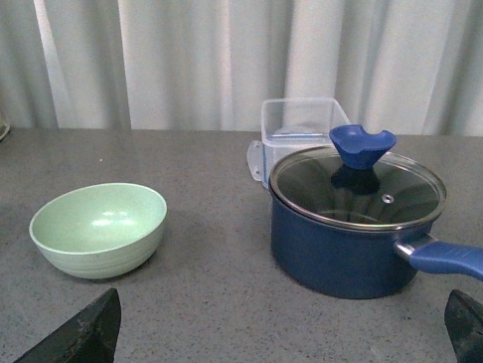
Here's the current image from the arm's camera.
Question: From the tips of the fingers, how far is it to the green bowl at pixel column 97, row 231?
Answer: Looks like 38.9 centimetres.

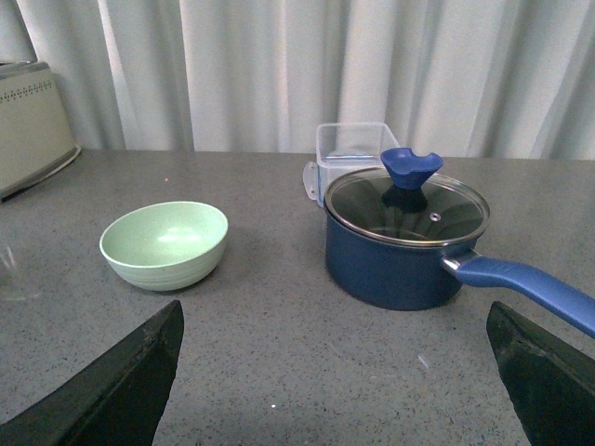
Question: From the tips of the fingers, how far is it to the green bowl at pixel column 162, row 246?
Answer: Looks like 38.9 centimetres.

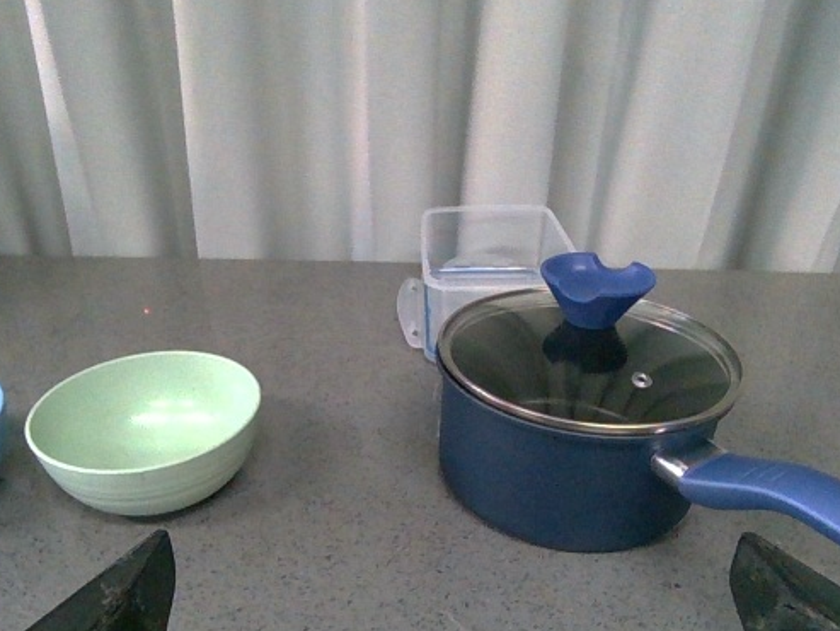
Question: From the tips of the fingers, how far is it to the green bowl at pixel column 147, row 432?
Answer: Looks like 38.7 centimetres.

